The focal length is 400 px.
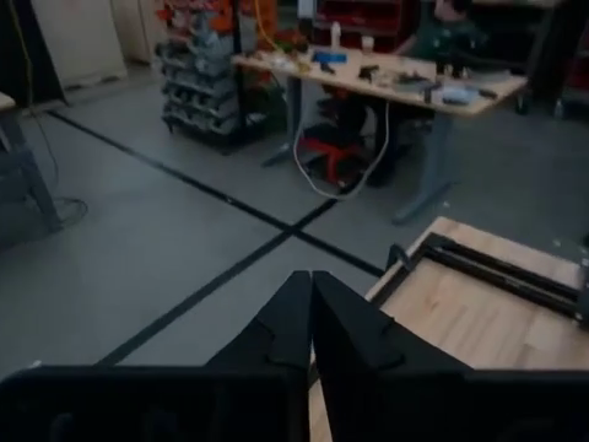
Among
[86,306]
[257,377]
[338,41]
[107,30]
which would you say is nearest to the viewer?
[257,377]

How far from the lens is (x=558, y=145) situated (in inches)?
146.63

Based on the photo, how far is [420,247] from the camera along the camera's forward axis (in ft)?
3.20

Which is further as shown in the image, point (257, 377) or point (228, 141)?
point (228, 141)

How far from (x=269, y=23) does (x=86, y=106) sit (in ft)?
9.60

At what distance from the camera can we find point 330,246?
255.7cm

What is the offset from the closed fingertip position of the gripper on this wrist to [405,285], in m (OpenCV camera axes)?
(0.234, 0.120, 0.759)

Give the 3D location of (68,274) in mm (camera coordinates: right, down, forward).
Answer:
(-1359, 320, 2318)

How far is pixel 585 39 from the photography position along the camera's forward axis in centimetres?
408.4

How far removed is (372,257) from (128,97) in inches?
166.02

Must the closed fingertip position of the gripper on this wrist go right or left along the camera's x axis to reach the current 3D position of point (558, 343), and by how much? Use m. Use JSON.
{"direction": "right", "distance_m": 0.478}

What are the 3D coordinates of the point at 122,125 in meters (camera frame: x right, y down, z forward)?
(-1.919, -1.056, 4.343)

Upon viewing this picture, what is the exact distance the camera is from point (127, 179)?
3.31 meters

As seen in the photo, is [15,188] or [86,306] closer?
[86,306]

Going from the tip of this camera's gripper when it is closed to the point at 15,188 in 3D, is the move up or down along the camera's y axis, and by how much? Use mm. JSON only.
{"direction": "up", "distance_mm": 237}

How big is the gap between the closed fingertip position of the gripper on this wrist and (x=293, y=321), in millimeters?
36

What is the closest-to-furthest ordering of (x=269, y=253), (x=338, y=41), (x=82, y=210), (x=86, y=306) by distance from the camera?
(x=86, y=306)
(x=269, y=253)
(x=82, y=210)
(x=338, y=41)

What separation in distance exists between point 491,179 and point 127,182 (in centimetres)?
298.1

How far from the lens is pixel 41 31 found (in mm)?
4475

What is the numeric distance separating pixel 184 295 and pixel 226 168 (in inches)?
61.75

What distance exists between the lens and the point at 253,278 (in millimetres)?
2281

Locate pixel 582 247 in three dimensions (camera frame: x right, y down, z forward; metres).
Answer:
(1.754, 0.162, 2.464)

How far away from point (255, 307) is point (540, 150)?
307.1 centimetres

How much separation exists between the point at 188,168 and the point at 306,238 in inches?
57.58

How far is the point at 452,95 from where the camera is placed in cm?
225.8

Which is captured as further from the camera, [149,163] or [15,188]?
[149,163]

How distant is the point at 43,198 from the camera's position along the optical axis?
260.8 cm
